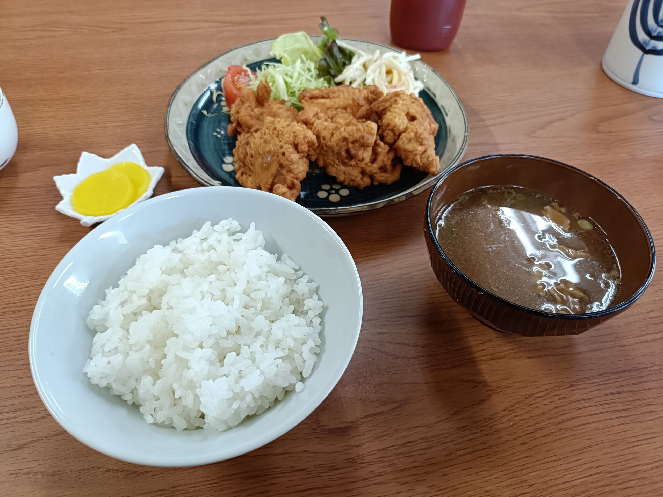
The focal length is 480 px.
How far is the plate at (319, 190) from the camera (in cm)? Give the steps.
Edge pixels: (165, 126), (467, 126)
Real size ≈ 24.4 cm
Apparent size = 467 - 165 = 302 px
Distance = focal length * real size / apparent size = 480 * 24.4 / 302 = 38.8 cm
